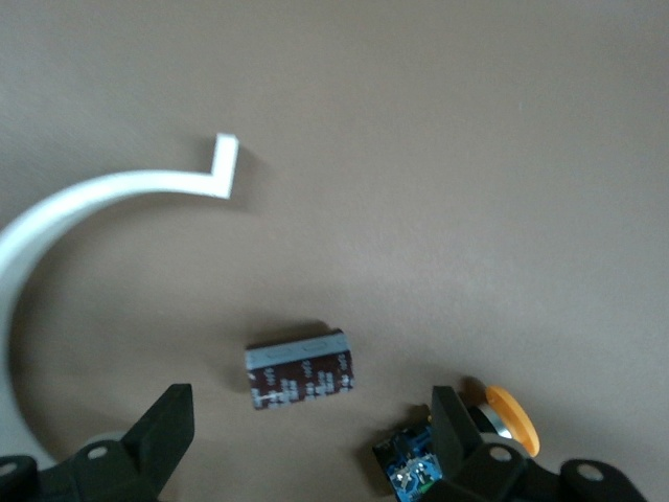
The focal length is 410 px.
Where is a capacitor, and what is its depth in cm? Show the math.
Pixel: (300, 369)
Edge pixels: (248, 379), (351, 359)
Apparent size = √((351 − 248)² + (379 − 359)²) = 105 px
True size ≈ 4.6 cm
Distance from the camera = focal length × true size / apparent size = 410 × 4.6 / 105 = 18.0 cm
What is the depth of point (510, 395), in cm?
21.3
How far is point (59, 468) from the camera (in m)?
0.106
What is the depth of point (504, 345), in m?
0.230
